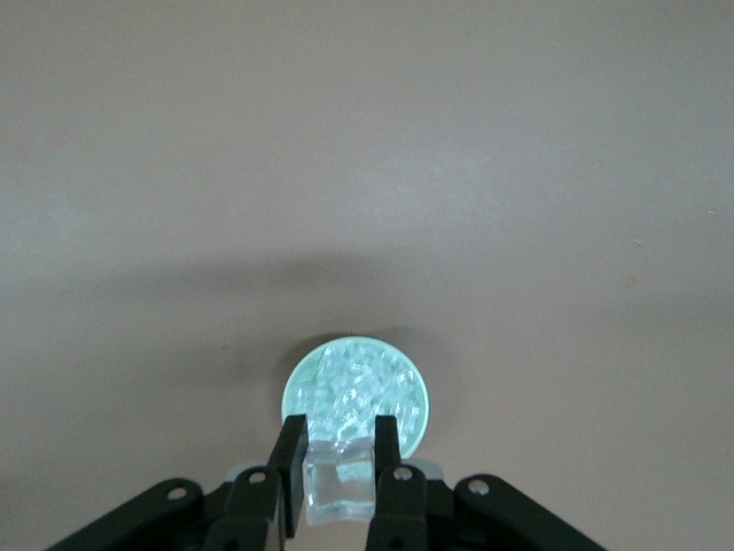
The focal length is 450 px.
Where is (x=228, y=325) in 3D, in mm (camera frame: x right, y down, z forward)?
(-142, 48, 447)

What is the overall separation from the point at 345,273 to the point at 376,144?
129 mm

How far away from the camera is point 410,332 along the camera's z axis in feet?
1.477

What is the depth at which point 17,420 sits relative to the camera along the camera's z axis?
0.455m

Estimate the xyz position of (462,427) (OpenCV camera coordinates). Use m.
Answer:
(0.097, 0.157, 0.463)

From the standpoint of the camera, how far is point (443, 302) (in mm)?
447

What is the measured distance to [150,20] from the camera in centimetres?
41.0

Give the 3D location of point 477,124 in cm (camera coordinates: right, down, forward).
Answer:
(10.4, -14.7, 42.7)

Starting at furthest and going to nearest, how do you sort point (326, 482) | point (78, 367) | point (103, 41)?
point (78, 367)
point (103, 41)
point (326, 482)

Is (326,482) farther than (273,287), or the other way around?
(273,287)

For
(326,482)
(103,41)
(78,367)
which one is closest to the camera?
(326,482)

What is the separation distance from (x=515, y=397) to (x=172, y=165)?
0.415m

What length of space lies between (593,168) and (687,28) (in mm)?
154

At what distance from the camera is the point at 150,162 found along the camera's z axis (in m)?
0.426

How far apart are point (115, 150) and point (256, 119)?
0.459 feet

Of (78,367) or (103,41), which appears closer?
(103,41)

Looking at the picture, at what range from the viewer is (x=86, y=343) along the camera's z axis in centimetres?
44.7

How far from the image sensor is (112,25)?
411 millimetres

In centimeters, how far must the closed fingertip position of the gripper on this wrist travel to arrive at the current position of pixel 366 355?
24.8

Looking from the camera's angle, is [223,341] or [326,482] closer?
[326,482]

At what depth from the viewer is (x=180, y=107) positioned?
0.421m

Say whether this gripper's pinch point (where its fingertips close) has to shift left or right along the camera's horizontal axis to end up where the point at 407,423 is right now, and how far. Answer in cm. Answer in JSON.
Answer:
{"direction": "right", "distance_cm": 4.6}

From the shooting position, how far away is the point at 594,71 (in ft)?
1.385

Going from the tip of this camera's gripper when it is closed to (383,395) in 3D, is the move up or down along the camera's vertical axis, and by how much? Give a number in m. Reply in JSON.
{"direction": "down", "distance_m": 0.051}

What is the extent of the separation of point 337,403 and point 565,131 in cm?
34.1

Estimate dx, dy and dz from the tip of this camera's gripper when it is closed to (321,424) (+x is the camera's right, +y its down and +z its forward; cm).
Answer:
(-3.4, 7.8, 25.3)

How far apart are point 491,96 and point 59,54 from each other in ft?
1.346
